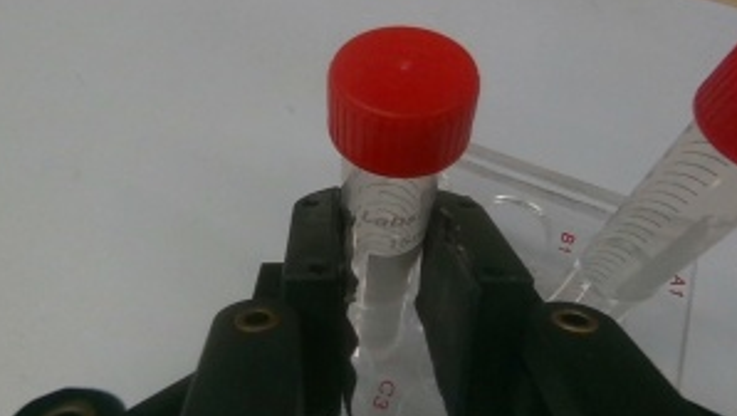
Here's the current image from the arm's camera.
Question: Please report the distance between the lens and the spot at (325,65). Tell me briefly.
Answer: About 25.3cm from the camera.

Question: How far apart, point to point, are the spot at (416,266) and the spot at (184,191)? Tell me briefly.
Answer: Straight line: 14.0cm.

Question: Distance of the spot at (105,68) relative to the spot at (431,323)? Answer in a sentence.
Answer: That's roughly 22.3cm.

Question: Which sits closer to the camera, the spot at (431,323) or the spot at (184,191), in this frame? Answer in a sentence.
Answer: The spot at (431,323) is in front.

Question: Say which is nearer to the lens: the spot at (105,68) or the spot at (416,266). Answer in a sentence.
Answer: The closer one is the spot at (416,266).

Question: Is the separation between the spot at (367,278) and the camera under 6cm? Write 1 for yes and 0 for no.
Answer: 0

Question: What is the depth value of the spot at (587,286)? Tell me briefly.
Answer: 12.0cm.

